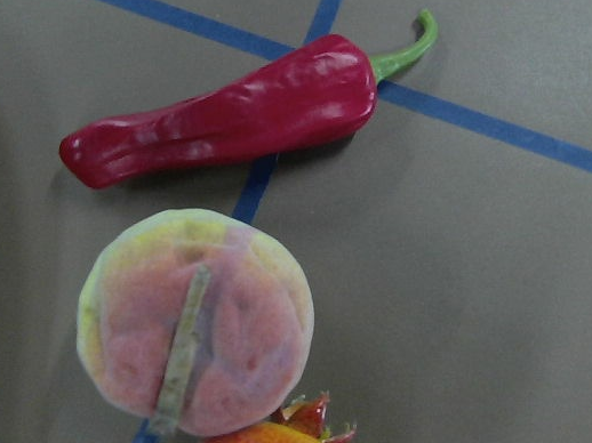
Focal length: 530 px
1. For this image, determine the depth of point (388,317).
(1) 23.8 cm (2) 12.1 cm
1
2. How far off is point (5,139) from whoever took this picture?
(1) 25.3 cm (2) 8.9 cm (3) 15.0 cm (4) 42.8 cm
1
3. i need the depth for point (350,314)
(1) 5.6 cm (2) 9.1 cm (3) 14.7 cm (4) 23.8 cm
4
